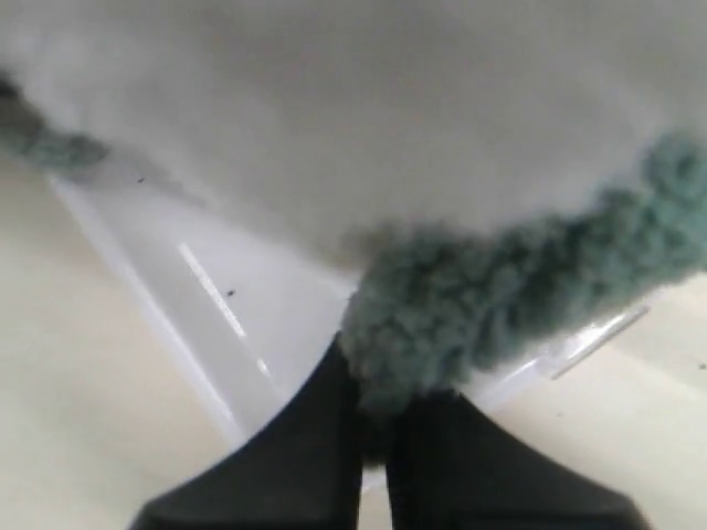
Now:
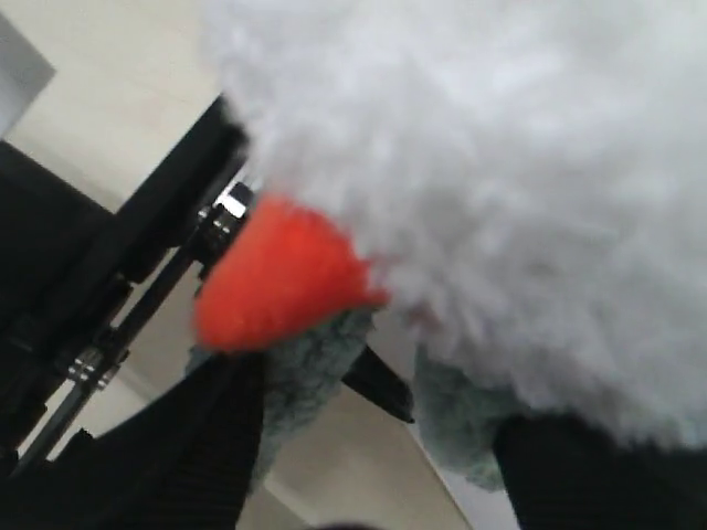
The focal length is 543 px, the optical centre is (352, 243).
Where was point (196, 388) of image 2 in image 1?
on the gripper
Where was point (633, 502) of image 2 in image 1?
on the gripper
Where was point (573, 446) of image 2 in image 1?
on the gripper
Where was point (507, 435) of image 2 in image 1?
on the gripper
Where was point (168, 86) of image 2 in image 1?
out of view
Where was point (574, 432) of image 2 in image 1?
on the gripper
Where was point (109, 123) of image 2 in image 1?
out of view
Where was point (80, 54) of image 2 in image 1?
out of view
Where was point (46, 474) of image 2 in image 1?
on the gripper
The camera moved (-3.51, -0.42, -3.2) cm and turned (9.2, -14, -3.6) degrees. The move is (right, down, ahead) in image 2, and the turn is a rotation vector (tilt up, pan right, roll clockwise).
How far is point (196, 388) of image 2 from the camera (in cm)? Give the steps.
Same point in image 1: it moves with the camera, so can't triangulate
Depth by eye ≈ 9.1 cm
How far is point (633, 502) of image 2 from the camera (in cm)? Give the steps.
Same point in image 1: it moves with the camera, so can't triangulate
Depth by eye ≈ 5.9 cm
